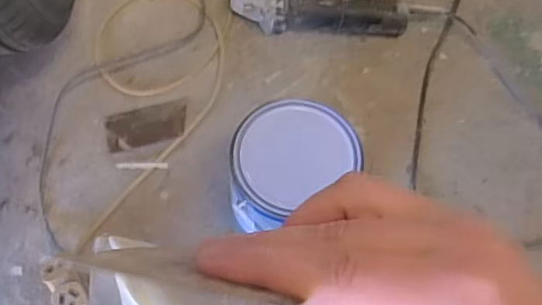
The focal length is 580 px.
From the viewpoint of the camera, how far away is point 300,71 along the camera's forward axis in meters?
0.93

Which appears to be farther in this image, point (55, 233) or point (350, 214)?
point (55, 233)

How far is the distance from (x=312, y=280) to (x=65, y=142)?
74.2cm

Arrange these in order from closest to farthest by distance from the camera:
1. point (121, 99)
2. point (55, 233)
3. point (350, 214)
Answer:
point (350, 214)
point (55, 233)
point (121, 99)

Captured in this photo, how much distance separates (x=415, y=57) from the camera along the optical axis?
0.95 meters

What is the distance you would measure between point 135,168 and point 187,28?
0.26 meters

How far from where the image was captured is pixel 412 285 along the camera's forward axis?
0.621 ft

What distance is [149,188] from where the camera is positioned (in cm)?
82.9

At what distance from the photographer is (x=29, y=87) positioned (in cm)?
89.0

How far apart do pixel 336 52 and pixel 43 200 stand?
0.51 meters

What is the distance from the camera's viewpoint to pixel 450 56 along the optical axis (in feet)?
3.14

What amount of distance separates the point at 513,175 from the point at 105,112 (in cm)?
60.1

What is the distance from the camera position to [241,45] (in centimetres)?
94.1

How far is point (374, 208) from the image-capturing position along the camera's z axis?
0.23 metres

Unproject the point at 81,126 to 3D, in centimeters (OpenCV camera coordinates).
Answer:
(-29.3, -4.0, 86.9)

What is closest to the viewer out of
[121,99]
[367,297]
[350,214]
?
[367,297]

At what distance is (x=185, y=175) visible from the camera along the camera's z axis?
2.743ft

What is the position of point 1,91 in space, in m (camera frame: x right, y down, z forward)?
(-0.430, -0.098, 0.886)

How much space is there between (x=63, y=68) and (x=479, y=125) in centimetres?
64.4

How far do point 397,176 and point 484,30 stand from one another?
31.6cm

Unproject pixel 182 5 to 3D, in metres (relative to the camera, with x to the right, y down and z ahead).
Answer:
(-0.151, -0.247, 0.973)

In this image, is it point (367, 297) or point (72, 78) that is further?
point (72, 78)
